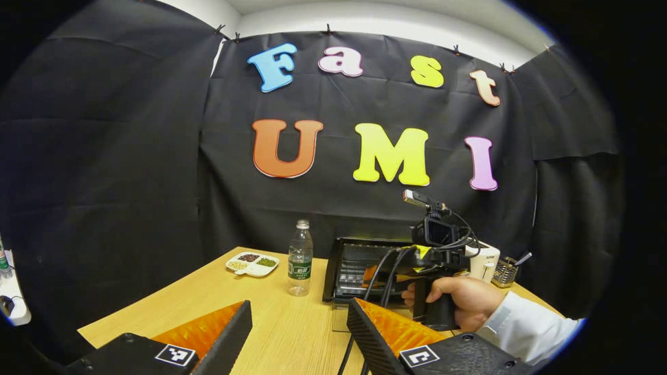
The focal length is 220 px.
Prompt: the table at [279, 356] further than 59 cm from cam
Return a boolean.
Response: False

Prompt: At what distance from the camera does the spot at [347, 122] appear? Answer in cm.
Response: Approximately 92.6 cm

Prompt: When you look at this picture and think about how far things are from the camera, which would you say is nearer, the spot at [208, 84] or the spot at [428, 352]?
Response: The spot at [428, 352]

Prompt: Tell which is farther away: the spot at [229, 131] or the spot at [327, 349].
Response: The spot at [229, 131]

